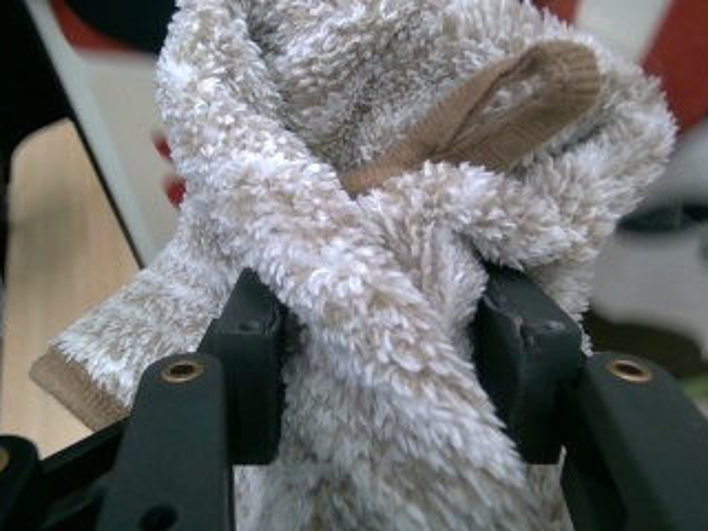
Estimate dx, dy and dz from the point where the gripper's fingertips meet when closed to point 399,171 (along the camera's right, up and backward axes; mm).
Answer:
(3, 24, 24)

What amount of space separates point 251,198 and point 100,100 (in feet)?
0.36

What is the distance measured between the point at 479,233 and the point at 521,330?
0.061 ft

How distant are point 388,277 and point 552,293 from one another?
3.6cm

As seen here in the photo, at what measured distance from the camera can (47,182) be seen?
0.35 meters

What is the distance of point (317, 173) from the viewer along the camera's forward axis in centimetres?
8.3

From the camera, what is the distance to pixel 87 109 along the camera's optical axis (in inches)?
6.38

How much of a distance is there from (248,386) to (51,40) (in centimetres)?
14.1

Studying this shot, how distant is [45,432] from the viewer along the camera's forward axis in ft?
0.80

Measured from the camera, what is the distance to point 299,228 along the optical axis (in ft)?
0.26

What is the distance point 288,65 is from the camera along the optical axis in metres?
0.09

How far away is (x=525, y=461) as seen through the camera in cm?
7.7

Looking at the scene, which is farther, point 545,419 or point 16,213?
point 16,213

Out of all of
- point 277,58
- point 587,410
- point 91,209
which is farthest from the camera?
point 91,209

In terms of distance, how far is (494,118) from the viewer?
0.267 ft

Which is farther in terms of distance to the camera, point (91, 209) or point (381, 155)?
point (91, 209)

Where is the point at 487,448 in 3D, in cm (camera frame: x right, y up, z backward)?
(1.8, -2.5, -6.6)

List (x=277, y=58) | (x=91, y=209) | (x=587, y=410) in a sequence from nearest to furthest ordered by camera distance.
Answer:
(x=587, y=410) < (x=277, y=58) < (x=91, y=209)

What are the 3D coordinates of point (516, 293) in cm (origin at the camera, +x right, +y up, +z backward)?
(2.8, -0.5, -8.3)

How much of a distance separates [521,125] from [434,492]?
0.06m

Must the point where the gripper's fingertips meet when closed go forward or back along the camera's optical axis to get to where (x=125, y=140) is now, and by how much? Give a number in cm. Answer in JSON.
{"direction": "forward", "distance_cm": 5.1}

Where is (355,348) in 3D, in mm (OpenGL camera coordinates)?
(0, -12, -71)

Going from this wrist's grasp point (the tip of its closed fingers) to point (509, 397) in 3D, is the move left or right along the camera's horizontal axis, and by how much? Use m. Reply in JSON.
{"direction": "right", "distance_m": 0.020}

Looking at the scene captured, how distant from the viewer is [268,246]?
0.08m

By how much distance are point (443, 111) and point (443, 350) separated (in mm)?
41

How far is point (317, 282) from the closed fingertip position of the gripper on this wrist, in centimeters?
4.0

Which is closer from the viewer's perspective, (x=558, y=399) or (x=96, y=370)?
(x=558, y=399)
